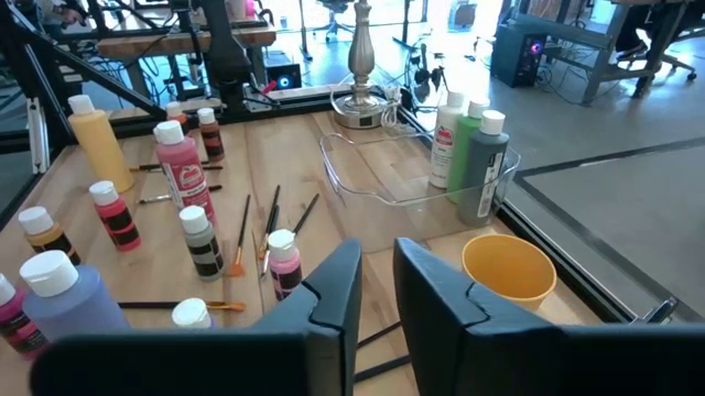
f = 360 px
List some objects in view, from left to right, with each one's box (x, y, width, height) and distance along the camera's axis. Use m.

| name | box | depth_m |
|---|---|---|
| brown paint bottle | [19, 207, 61, 58] | 0.411 |
| yellow paint bottle | [68, 95, 65, 98] | 0.544 |
| red paint bottle | [89, 180, 52, 72] | 0.460 |
| paintbrush | [118, 301, 128, 11] | 0.412 |
| pink paint bottle | [154, 121, 61, 101] | 0.449 |
| gray paint bottle | [180, 206, 45, 76] | 0.412 |
| brown paint bottle | [197, 108, 28, 54] | 0.670 |
| paintbrush | [227, 195, 24, 82] | 0.460 |
| pink paint bottle | [268, 229, 34, 71] | 0.366 |
| clear plastic bin | [319, 132, 201, 121] | 0.631 |
| silver lamp base | [334, 95, 53, 35] | 0.788 |
| white paint bottle | [430, 91, 34, 97] | 0.520 |
| green paint bottle | [447, 97, 43, 107] | 0.487 |
| gray paint bottle | [458, 110, 51, 117] | 0.458 |
| orange plastic cup | [463, 234, 94, 77] | 0.358 |

